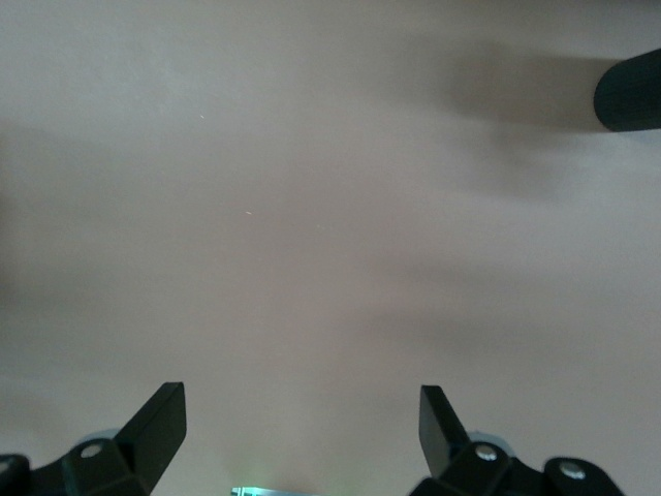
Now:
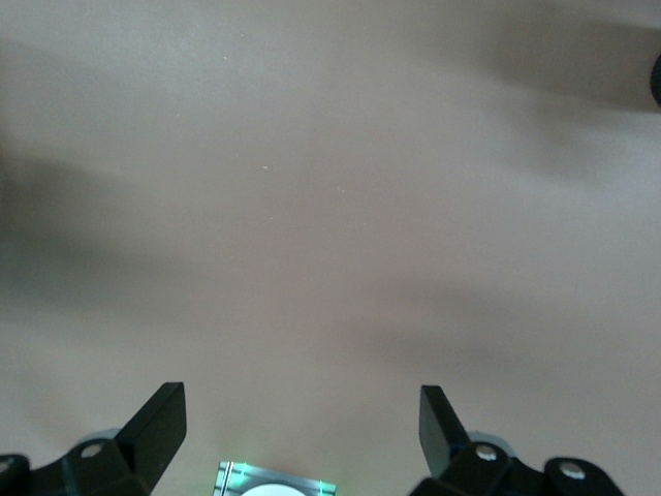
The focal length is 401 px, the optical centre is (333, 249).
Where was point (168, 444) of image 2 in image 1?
on the gripper
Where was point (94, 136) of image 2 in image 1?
[86, 199]
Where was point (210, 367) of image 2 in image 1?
[215, 400]
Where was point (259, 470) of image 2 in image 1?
[269, 491]
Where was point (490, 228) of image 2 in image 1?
[462, 249]
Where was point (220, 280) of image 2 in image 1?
[217, 319]
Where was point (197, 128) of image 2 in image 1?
[182, 183]
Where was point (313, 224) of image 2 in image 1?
[298, 261]
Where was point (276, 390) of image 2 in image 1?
[279, 415]
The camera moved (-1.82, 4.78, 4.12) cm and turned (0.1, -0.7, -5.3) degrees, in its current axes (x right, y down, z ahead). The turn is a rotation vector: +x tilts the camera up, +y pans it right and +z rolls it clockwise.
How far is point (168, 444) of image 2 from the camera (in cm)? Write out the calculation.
In image 1: it moves with the camera, so can't triangulate
Depth by eye ≈ 13.7 cm
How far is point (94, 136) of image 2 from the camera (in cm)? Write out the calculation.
In image 1: (86, 199)
Lens distortion: small
Without the rotation = (86, 199) rotated by (-0.1, 0.7, 5.3) degrees = (98, 178)
Shift in y = 178 − 136 = 42 px
Pixels from centre = 178 − 249 = -71 px
Depth = (focal length × move down − pixels from centre × move ahead) / shift = (401 × 4.78 − (-71) × 4.12) / 42 = (1916.78 − (-292.52)) / 42 = 2209.3 / 42 = 52.6 cm
